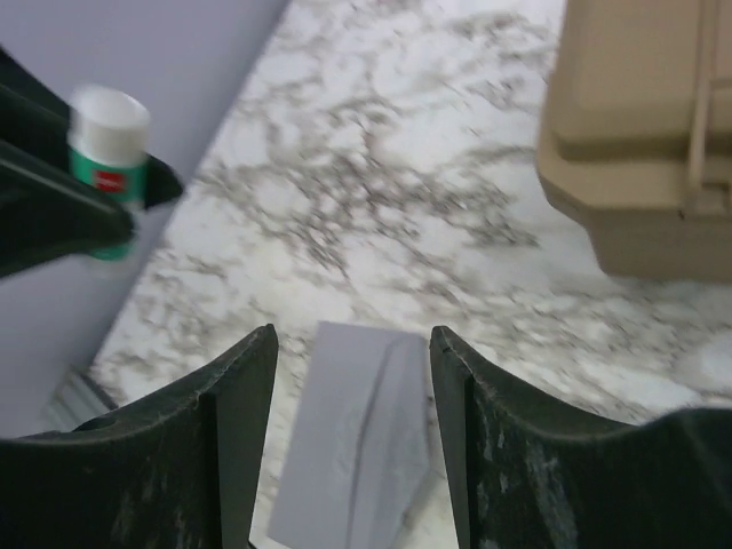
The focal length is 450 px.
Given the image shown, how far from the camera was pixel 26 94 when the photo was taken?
15.5 cm

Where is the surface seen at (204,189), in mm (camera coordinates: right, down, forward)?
(-257, -137, 694)

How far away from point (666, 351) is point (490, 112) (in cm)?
29.3

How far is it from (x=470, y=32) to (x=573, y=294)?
352mm

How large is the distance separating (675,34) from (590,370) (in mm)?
247

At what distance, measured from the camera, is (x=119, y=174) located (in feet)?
0.456

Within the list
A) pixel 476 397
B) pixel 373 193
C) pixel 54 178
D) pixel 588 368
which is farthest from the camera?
pixel 373 193

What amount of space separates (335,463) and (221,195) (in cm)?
42.9

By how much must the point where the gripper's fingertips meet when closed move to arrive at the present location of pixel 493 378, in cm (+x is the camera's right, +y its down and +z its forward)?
(3.3, 0.2, -5.2)

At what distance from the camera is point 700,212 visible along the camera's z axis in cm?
19.0

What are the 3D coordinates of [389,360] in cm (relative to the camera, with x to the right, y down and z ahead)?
(1.9, 8.1, 43.8)

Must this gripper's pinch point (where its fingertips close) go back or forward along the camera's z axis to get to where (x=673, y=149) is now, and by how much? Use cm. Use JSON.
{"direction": "forward", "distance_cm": 3.8}

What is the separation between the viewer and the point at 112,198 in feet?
0.467

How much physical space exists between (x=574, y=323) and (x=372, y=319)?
0.632 feet

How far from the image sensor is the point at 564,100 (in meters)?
0.207

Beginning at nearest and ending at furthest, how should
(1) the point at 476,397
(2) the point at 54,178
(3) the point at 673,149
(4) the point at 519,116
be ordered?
1. (1) the point at 476,397
2. (2) the point at 54,178
3. (3) the point at 673,149
4. (4) the point at 519,116

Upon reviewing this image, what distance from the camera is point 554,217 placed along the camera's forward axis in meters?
0.409

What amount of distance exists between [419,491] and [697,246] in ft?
0.923

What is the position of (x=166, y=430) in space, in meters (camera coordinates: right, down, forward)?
(-0.033, 0.025, 0.071)

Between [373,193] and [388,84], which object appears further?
[388,84]

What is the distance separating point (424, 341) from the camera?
426mm

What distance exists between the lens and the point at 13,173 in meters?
0.138

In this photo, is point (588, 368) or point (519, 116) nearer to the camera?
point (588, 368)

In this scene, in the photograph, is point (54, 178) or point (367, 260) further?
point (367, 260)

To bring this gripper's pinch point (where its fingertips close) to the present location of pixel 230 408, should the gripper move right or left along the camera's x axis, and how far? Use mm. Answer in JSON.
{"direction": "left", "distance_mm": 26}

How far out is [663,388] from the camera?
0.325m

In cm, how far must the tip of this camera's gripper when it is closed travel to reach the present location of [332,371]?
32.9
